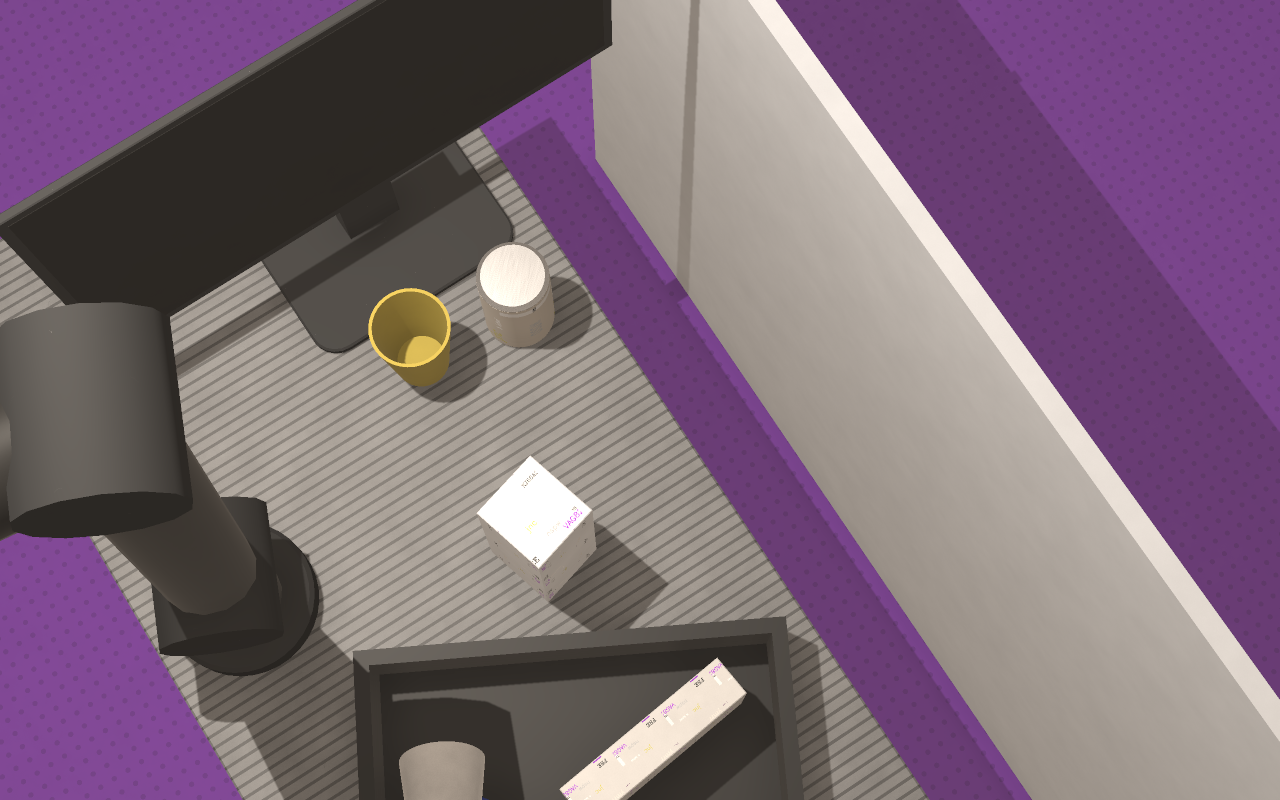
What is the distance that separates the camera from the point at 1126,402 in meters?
2.60

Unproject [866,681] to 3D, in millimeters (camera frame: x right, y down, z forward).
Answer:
(291, 361, 2502)

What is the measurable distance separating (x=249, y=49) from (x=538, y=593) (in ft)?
4.03

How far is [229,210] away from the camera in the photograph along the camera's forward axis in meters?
1.62

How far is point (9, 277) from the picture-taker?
73.37 inches

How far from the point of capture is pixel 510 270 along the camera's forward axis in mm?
1739

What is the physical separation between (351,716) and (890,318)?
62.0cm

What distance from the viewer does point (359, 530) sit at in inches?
71.01

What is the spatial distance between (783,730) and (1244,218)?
1315 mm

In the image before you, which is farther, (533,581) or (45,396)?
(533,581)

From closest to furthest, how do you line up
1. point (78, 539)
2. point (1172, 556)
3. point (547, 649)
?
point (1172, 556) < point (547, 649) < point (78, 539)

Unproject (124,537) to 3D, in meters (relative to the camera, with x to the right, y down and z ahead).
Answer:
(-0.339, 0.091, 1.283)

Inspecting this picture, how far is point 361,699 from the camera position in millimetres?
1690

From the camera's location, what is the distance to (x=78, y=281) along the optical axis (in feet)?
5.14

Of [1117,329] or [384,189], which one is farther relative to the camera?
[1117,329]

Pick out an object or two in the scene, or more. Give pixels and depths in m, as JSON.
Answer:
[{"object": "monitor", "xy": [313, 166], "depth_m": 1.646}, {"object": "can", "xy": [516, 294], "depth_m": 1.734}]

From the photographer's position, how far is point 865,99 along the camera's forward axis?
2.70m

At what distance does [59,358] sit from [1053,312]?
69.42 inches
